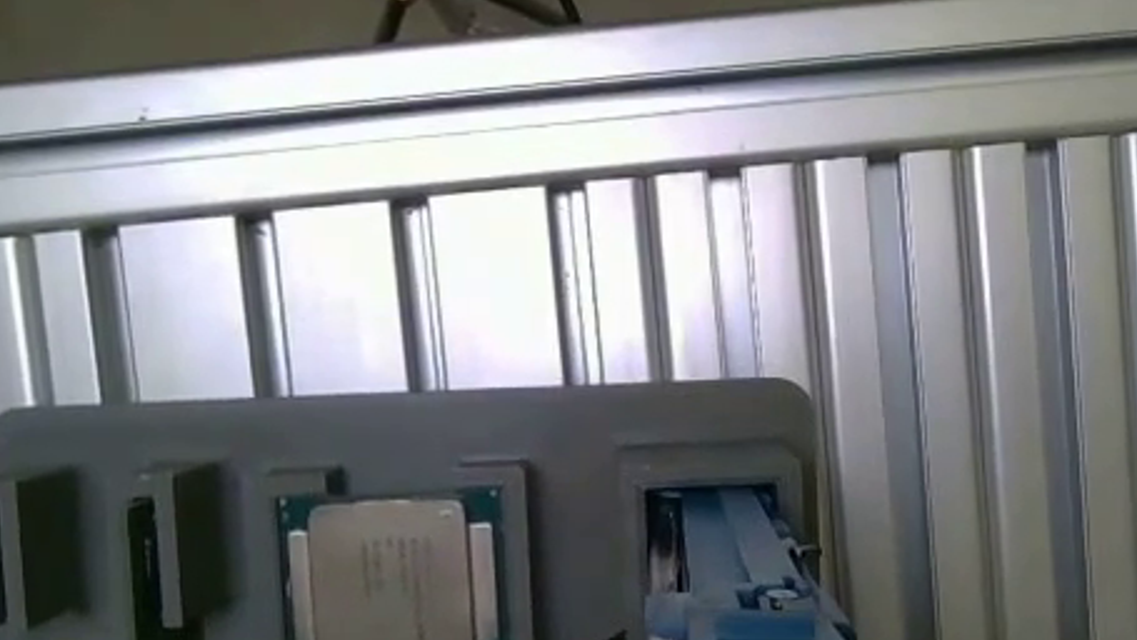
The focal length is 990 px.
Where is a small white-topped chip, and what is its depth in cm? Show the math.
Pixel: (391, 566)
Opposite edges: (313, 593), (470, 584)
Apparent span = √((470 − 313)² + (593 − 584)²) = 157 px
Physical span ≈ 3.7 cm
Distance = focal length × physical span / apparent span = 990 × 3.7 / 157 = 23.3 cm
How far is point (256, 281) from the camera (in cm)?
25.0
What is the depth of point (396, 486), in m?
0.24
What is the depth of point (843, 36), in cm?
24.7
